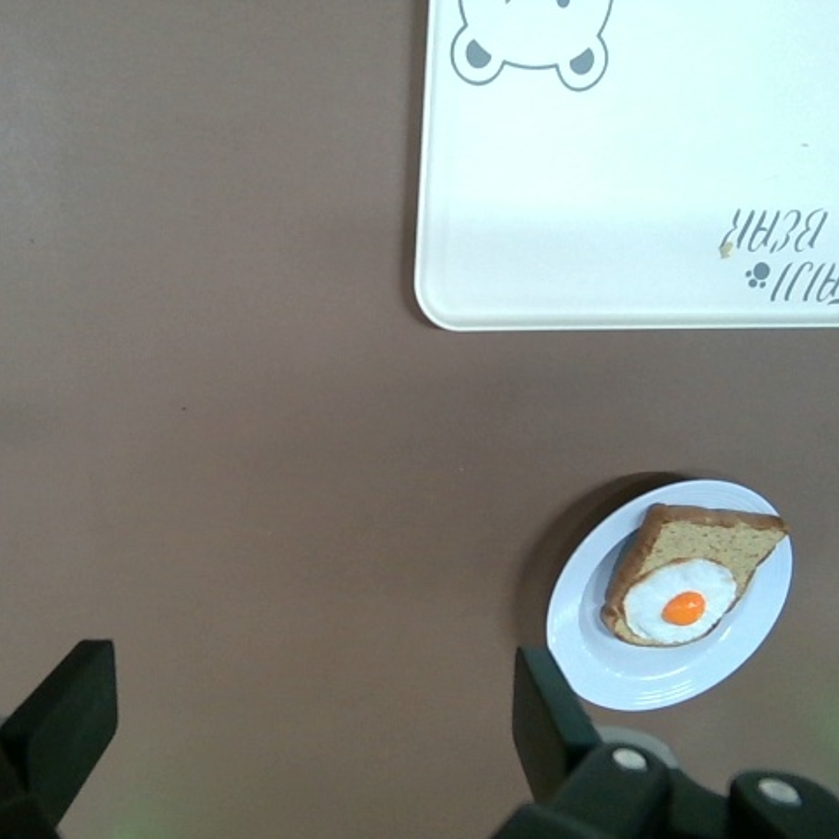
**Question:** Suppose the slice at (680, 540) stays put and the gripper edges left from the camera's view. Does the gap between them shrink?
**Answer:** no

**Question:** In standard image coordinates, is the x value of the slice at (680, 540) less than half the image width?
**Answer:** no

